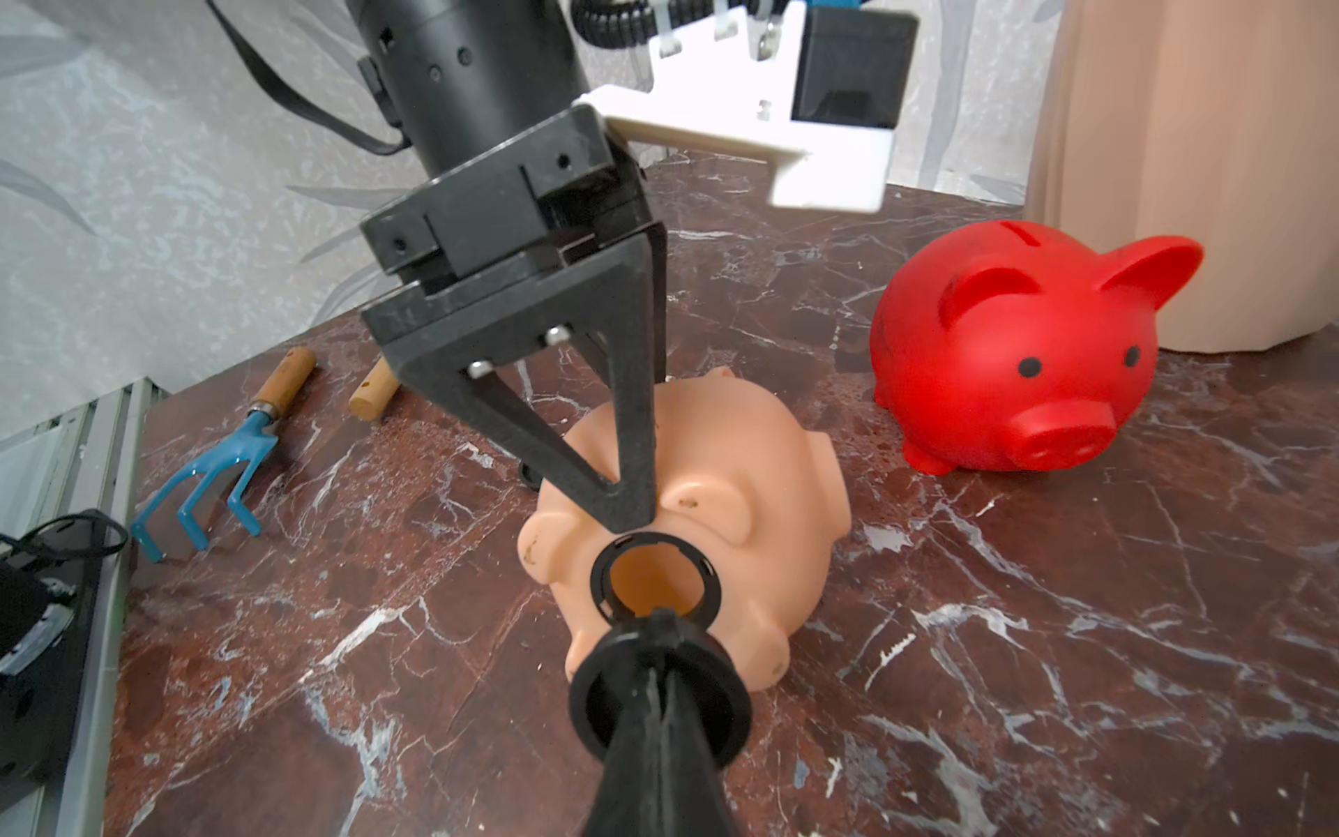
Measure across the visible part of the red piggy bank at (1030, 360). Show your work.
Physical size ≈ 10.0 cm
Endpoints: (1020, 470), (1043, 225)
Apparent size = √((1043 - 1020)² + (470 - 225)²) = 246 px
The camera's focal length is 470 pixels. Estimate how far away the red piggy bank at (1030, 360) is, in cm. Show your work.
Depth = focal length · physical size / apparent size = 470 · 10.0 / 246 = 19.1 cm
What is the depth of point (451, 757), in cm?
19.7
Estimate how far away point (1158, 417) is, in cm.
25.2
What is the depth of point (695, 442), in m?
0.155
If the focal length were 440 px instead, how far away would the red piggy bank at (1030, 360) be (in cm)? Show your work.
Depth = focal length · physical size / apparent size = 440 · 10.0 / 246 = 17.9 cm
